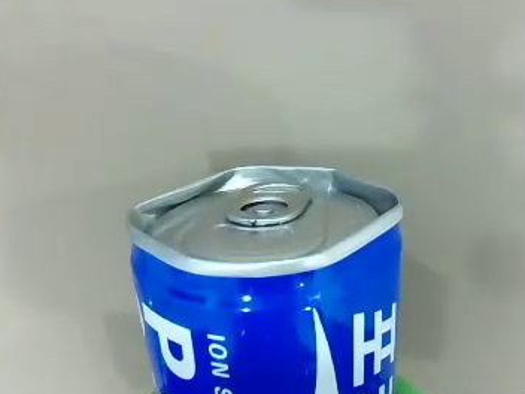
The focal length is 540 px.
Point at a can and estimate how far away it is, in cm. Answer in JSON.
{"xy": [267, 266], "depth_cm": 7.8}
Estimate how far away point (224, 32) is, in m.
0.13
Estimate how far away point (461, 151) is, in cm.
12.9
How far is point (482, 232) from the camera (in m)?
0.14
